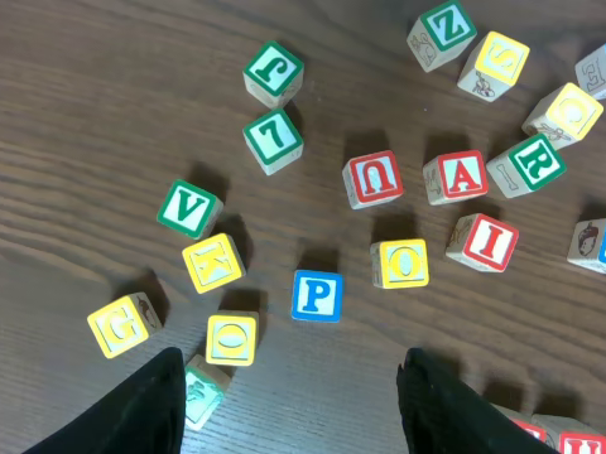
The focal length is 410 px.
Question: Should the gripper move right or left so that it ends up farther from the yellow-topped end cube located at (231, 325)?
(A) left (B) right
Answer: B

Question: Quick one: in the image, is the green-topped cube located at (274, 139) down or up from the yellow cube located at (215, 265)?
(A) down (B) up
Answer: B

Question: Quick check: is the gripper on the right side of the yellow cube located at (215, 265)?
(A) No (B) Yes
Answer: B

Question: The spot occupied by the green-topped cube located at (274, 139) is where the yellow-topped end cube located at (231, 325) needs to end up; what move in the camera's left/right, up/down and forward/back directions gets it there?
(A) 2.6 cm to the left / 11.8 cm up / 1.0 cm forward (B) 2.6 cm to the right / 11.8 cm down / 1.0 cm forward (C) 2.6 cm to the right / 11.8 cm up / 1.0 cm forward (D) 2.6 cm to the left / 11.8 cm down / 1.0 cm forward
Answer: C

Question: Does moving the gripper forward 40 cm result in the fingertips stopping short of the yellow cube located at (215, 265)?
(A) Yes (B) No
Answer: B

